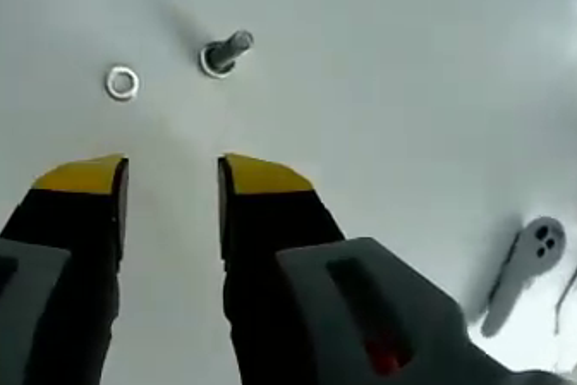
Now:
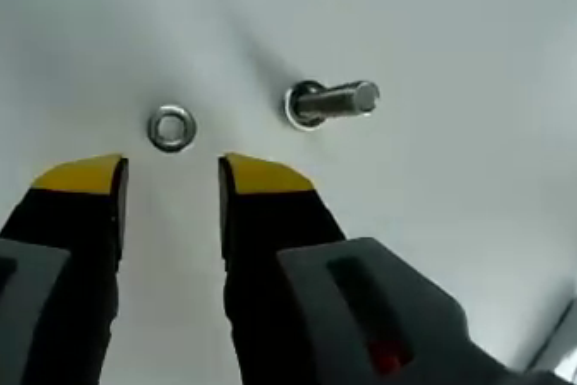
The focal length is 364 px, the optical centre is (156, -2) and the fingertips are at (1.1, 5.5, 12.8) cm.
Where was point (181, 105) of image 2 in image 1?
[128, 67]
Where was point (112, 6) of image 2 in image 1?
out of view
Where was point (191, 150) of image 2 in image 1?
[137, 100]
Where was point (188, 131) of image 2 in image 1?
[134, 85]
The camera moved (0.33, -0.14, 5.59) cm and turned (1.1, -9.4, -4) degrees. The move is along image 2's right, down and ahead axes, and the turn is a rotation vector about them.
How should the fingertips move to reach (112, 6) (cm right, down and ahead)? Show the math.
In image 1: out of view, so can't triangulate
Depth by eye ≈ 15.2 cm
Right of the camera = (x - centre x) · depth / focal length = (112 - 156) · 15.2 / 364 = -1.8 cm
Down from the camera = (y - centre y) · depth / focal length = (6 - (-2)) · 15.2 / 364 = 0.3 cm
Offset = (right, down, depth) - fingertips = (-1.8, 0.3, 15.2) - (1.1, 5.5, 12.8) = (-2.9, -5.2, 2.4) cm
Between the fingers? no
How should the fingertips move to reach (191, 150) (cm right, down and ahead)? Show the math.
In image 1: (137, 100)
Lens distortion: too large to triangulate
Depth by eye ≈ 13.1 cm
Right of the camera ≈ 1.3 cm
Down from the camera ≈ 5.9 cm
Offset = (right, down, depth) - fingertips = (1.3, 5.9, 13.1) - (1.1, 5.5, 12.8) = (0.2, 0.4, 0.3) cm
Between the fingers? yes
